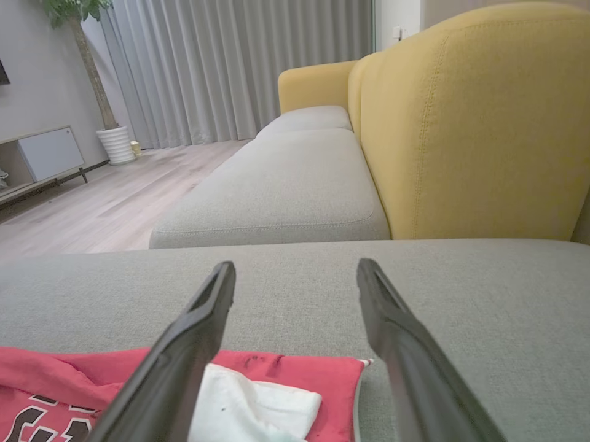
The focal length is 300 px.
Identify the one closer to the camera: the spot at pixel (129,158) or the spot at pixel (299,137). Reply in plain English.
Looking at the spot at pixel (129,158) and the spot at pixel (299,137), what sits nearer the lens is the spot at pixel (299,137).
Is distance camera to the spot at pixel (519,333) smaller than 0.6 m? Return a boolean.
true
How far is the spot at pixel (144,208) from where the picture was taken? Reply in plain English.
The spot at pixel (144,208) has a depth from the camera of 1.92 m.
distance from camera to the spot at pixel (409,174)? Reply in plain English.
The camera sees the spot at pixel (409,174) at a depth of 0.56 m.
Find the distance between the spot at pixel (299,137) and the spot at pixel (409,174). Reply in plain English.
A string stretched from the spot at pixel (299,137) to the spot at pixel (409,174) would measure 0.90 m.
